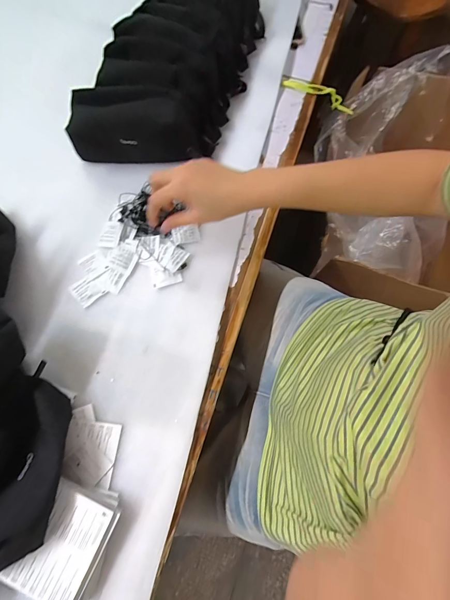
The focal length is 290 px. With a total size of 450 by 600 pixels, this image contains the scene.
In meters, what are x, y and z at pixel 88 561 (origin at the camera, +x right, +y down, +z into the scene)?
(-0.143, 0.274, 0.308)

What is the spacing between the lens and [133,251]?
437mm

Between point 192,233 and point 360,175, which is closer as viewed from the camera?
point 360,175

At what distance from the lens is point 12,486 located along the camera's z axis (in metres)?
0.320

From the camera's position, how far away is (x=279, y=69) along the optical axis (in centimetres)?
55.7

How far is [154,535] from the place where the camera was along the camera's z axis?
339mm

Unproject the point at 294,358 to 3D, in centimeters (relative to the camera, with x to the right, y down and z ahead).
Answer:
(10.1, 8.5, 42.9)

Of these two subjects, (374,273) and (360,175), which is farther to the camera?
(374,273)

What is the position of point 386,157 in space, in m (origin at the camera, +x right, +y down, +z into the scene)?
(0.184, -0.162, 0.336)

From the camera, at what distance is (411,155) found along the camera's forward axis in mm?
332

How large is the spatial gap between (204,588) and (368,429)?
43.26 inches

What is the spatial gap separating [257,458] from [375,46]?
4.823ft

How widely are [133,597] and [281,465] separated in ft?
0.712

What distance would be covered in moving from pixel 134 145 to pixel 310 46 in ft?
1.398

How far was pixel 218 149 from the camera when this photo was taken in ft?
1.621

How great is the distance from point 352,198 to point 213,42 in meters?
0.347

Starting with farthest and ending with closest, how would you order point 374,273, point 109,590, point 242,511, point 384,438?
point 374,273, point 242,511, point 109,590, point 384,438

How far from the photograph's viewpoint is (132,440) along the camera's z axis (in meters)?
0.367

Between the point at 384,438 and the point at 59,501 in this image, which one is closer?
the point at 384,438

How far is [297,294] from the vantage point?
0.487 metres

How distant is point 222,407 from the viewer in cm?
107.4

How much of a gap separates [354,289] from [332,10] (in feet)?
1.906

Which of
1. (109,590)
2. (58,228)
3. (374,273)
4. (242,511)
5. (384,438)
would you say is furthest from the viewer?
(374,273)
